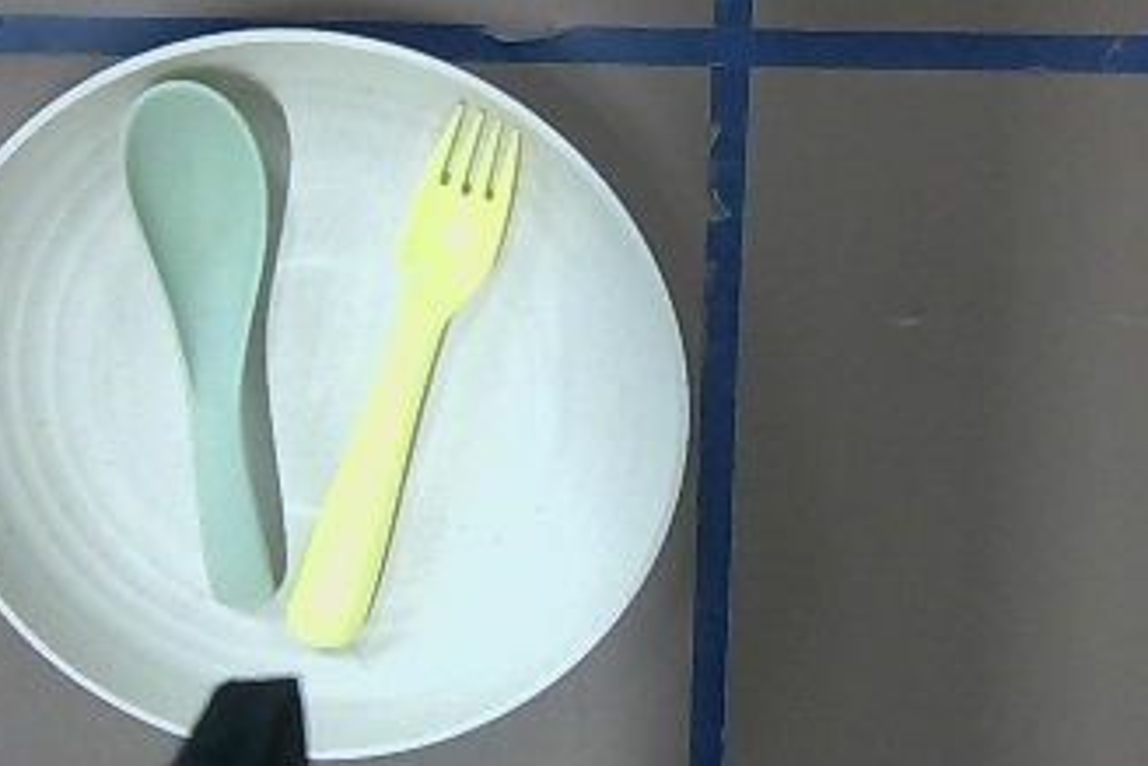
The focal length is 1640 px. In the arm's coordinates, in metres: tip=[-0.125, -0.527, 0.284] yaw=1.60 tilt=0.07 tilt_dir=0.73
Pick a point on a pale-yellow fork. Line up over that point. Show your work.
Pale-yellow fork: at (404, 389)
Going straight down, the gripper lands at: (697, 197)
Error right in the image ≈ -0.079 m
Error up in the image ≈ -0.050 m
Image right, in the arm's axes = (cos(yaw), sin(yaw)) = (cos(1.60), sin(1.60)) = (-0.029, 1.000)
Image up, in the arm's axes = (-sin(yaw), cos(yaw)) = (-1.000, -0.029)
Move = error right · image right + error up · image up = -0.079 · (-0.029, 1.000) + (-0.050) · (-1.000, -0.029) = (0.052, -0.078) m
Target = tip + move = (-0.125, -0.527) + (0.052, -0.078) = (-0.073, -0.605) m
Length of the move = √(0.052² + (-0.078)²) = 0.094 m
Already lined up (within 0.02 m)? 0.094 ≥ 0.02, so no
